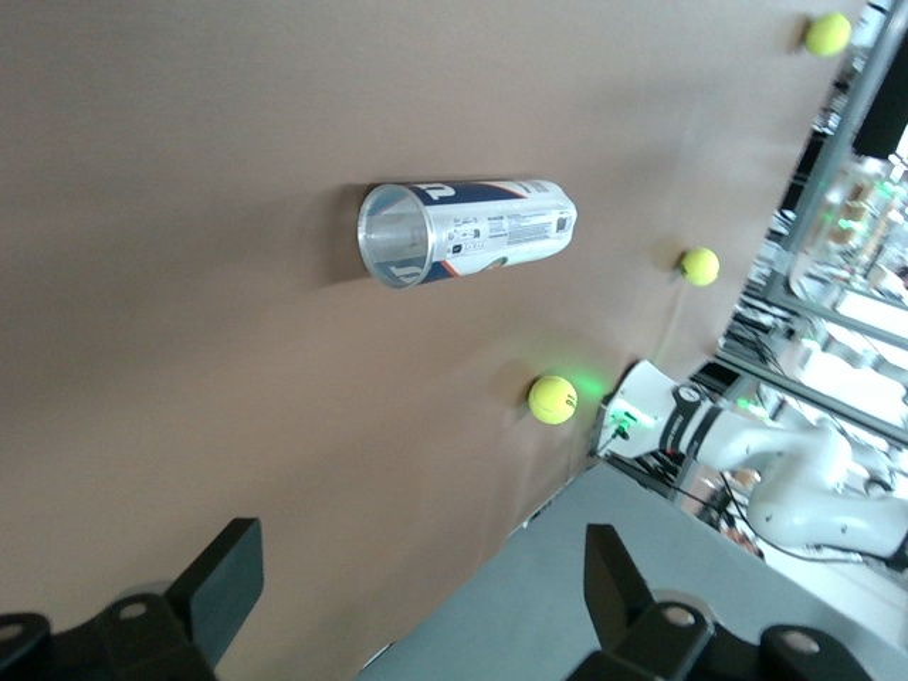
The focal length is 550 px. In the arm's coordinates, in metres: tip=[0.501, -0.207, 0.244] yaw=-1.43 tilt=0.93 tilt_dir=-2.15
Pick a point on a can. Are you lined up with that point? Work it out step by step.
Can: at (483, 231)
Where the gripper would land if lowered vertically: (119, 275)
Error right in the picture ~ 0.231 m
Error up in the picture ~ -0.035 m (measured in the arm's xy plane; from this camera angle, the point appears above the landing spot)
Picture right, in the arm's axes = (cos(yaw), sin(yaw)) = (cos(-1.43), sin(-1.43)) = (0.140, -0.990)
Picture up, in the arm's axes = (-sin(yaw), cos(yaw)) = (0.990, 0.140)
Move = error right * picture right + error up * picture up = 0.231 * (0.140, -0.990) + (-0.035) * (0.990, 0.140) = (-0.002, -0.234) m
Target = tip + move = (0.501, -0.207) + (-0.002, -0.234) = (0.499, -0.441) m
Distance to move = sqrt((-0.002)**2 + (-0.234)**2) = 0.234 m
Lined up (within 0.02 m)? 0.234 >= 0.02, so no
